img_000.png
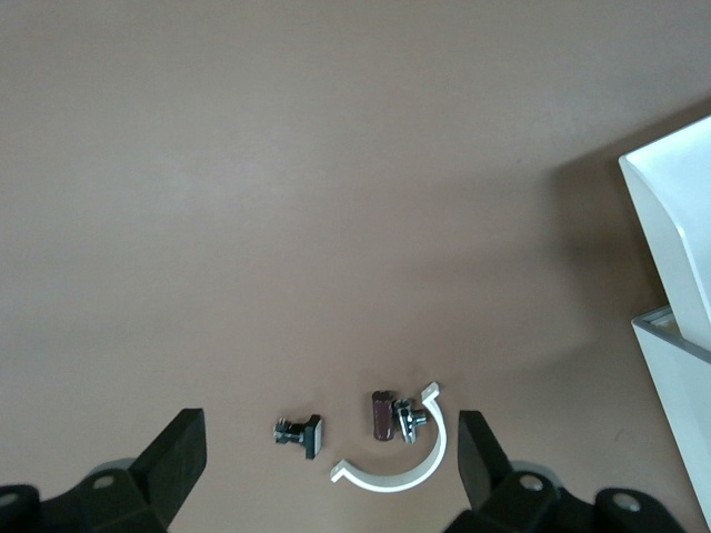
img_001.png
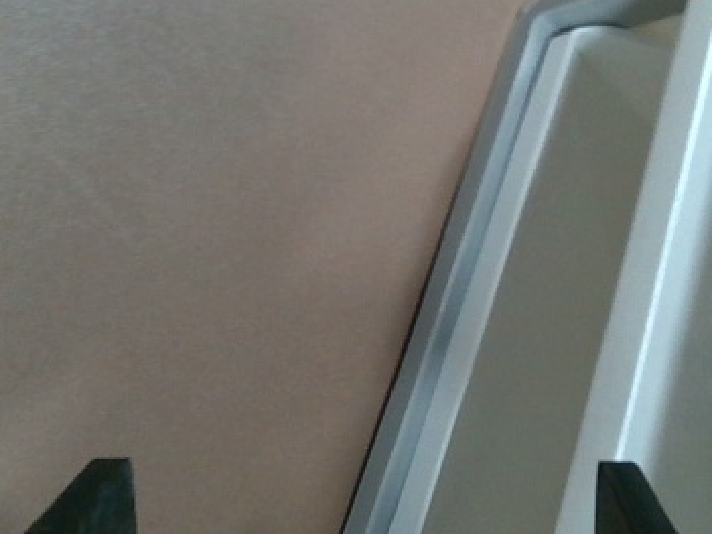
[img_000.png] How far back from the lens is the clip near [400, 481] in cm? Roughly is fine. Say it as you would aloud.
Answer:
sixty-one centimetres
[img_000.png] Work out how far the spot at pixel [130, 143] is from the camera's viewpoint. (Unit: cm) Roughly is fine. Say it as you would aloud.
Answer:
fifty-three centimetres
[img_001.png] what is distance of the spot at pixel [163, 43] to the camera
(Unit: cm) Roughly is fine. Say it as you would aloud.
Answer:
twenty-one centimetres
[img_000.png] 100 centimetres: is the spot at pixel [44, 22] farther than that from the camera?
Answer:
no
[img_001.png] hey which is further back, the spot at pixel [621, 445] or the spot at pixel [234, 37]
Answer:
the spot at pixel [234, 37]
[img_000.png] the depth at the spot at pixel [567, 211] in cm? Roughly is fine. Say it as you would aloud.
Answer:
fifty-four centimetres
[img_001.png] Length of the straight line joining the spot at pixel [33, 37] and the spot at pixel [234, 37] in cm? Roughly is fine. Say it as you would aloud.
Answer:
five centimetres
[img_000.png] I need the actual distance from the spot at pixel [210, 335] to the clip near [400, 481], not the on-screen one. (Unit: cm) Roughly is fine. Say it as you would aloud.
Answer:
thirty-three centimetres
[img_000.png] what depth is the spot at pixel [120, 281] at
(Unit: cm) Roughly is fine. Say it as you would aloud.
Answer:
fifty-seven centimetres
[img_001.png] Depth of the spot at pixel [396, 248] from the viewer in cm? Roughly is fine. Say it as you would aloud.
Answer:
twenty-six centimetres
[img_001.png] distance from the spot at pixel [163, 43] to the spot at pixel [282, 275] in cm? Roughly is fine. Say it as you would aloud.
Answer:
seven centimetres
